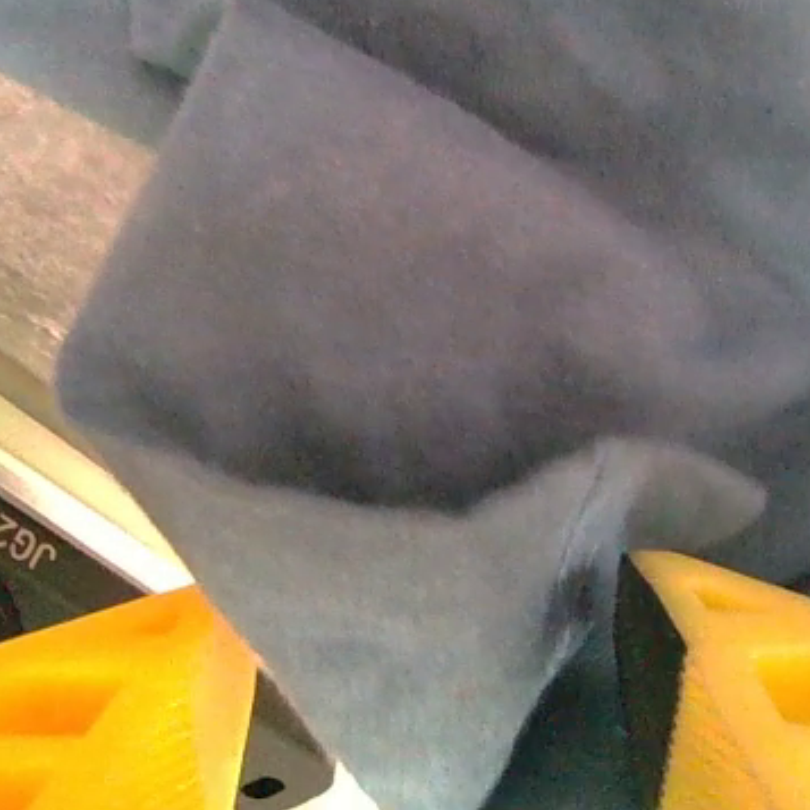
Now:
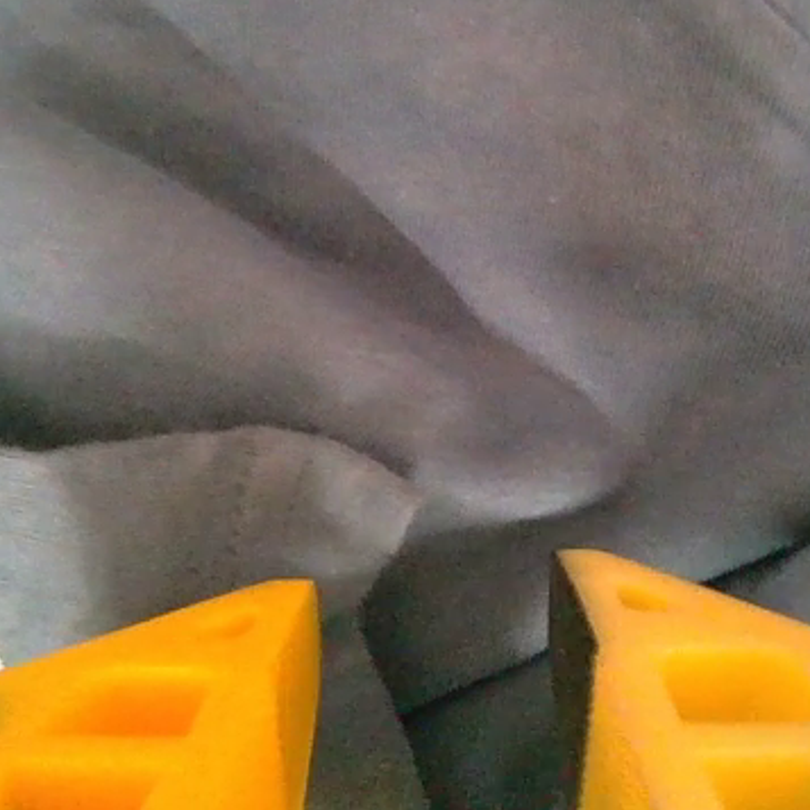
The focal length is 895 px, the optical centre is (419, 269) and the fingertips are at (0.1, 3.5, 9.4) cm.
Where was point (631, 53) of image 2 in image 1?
out of view
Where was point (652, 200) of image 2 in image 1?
out of view
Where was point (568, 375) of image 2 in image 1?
[783, 269]
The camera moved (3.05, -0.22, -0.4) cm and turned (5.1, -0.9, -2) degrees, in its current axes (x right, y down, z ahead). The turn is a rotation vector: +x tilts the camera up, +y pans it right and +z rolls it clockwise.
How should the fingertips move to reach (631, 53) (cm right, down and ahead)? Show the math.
In image 1: out of view, so can't triangulate
Estimated depth ≈ 9.9 cm
Right of the camera = (x - centre x) × depth / focal length = (631 - 419) × 9.9 / 895 = 2.3 cm
Down from the camera = (y - centre y) × depth / focal length = (53 - 269) × 9.9 / 895 = -2.4 cm
From the fingertips = (right, down, depth) - fingertips = (2.3, -2.4, 9.9) - (0.1, 3.5, 9.4) = (2.2, -5.9, 0.5) cm
Between the fingers? no
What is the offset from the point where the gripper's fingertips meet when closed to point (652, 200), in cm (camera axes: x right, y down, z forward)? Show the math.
In image 1: out of view, so can't triangulate
Estimated depth ≈ 10.3 cm
Right of the camera = (x - centre x) × depth / focal length = (652 - 419) × 10.3 / 895 = 2.7 cm
Down from the camera = (y - centre y) × depth / focal length = (200 - 269) × 10.3 / 895 = -0.8 cm
From the fingertips = (right, down, depth) - fingertips = (2.7, -0.8, 10.3) - (0.1, 3.5, 9.4) = (2.6, -4.3, 0.9) cm
Between the fingers? no
